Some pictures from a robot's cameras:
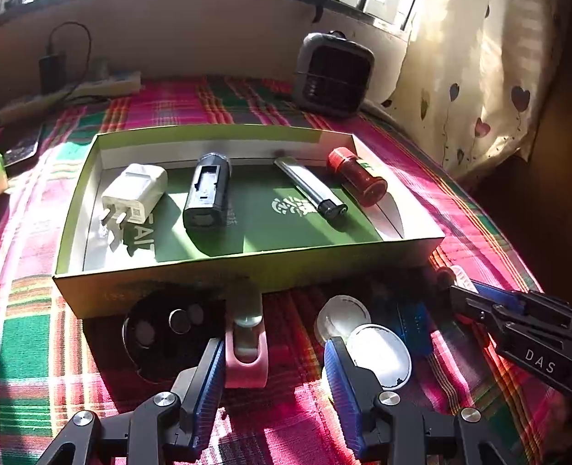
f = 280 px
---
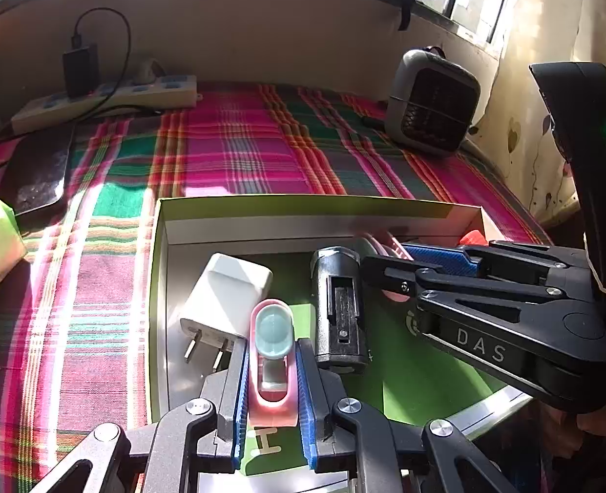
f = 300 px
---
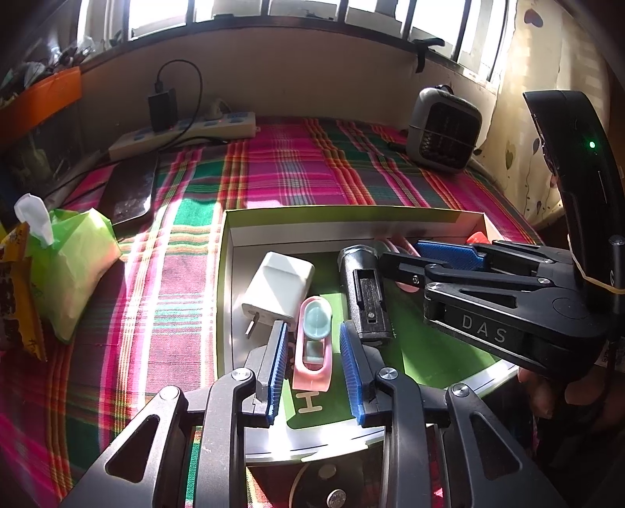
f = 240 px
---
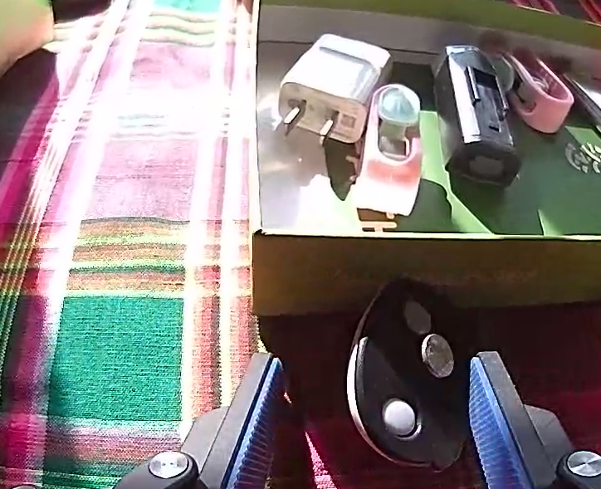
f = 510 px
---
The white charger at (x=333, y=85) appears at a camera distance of 0.173 m.
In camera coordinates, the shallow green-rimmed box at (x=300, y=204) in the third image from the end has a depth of 0.172 m.
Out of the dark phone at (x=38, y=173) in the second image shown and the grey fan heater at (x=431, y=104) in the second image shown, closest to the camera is the dark phone.
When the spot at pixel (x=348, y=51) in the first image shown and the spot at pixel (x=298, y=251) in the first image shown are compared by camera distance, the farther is the spot at pixel (x=348, y=51) in the first image shown.
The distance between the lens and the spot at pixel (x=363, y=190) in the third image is 0.252 m.
